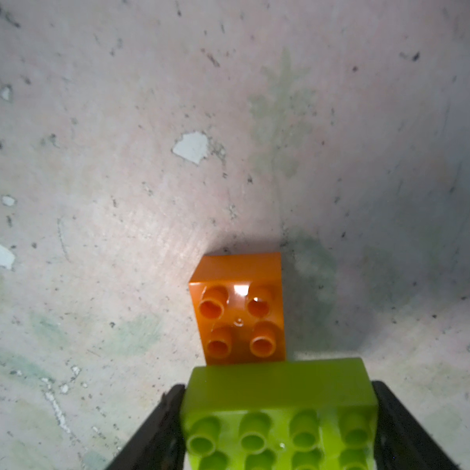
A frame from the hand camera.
Relative to my fingers, the orange studded plastic brick is on my left.
